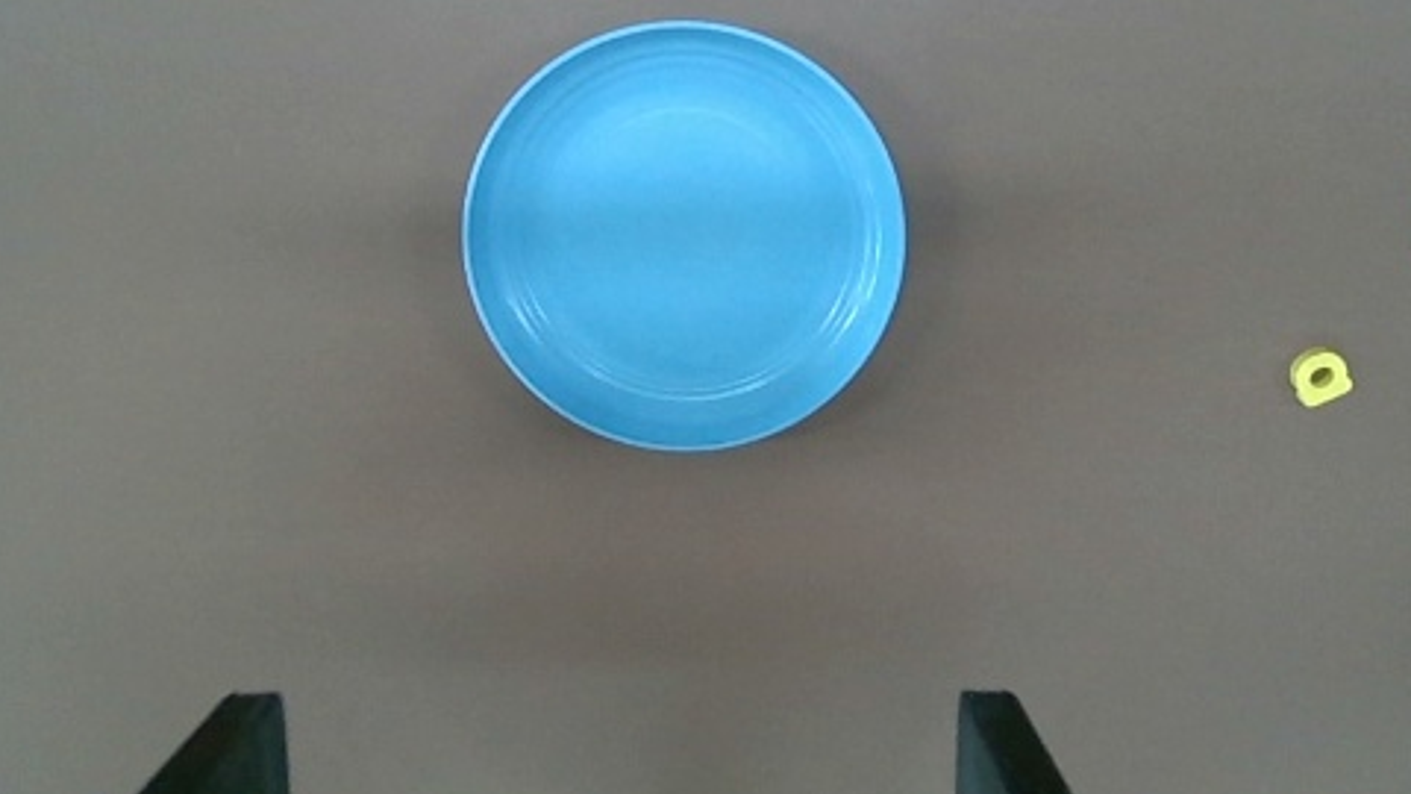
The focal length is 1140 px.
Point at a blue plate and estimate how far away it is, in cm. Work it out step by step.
Pixel: (683, 236)
Opposite edges: (462, 236), (906, 236)
Apparent span = 906 − 462 = 444 px
Real span ≈ 19.7 cm
Depth = focal length × real span / apparent span = 1140 × 19.7 / 444 = 50.6 cm
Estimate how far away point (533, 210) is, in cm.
51.9
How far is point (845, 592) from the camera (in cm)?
57.8
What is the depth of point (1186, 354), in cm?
54.2
